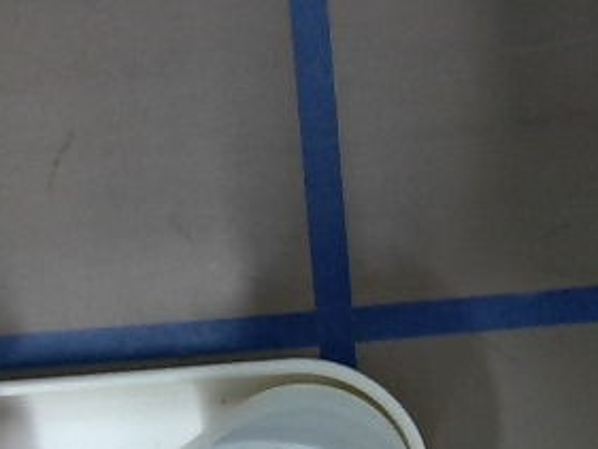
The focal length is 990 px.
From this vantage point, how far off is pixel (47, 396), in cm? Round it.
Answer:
Roughly 28 centimetres.
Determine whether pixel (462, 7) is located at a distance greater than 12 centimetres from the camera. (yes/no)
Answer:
Yes
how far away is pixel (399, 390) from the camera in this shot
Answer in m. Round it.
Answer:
0.27 metres or so.
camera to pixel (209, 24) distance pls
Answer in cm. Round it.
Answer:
Close to 26 centimetres.
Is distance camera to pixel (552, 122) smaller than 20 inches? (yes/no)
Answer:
Yes
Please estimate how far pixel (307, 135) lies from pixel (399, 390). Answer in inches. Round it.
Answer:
About 3 inches apart.
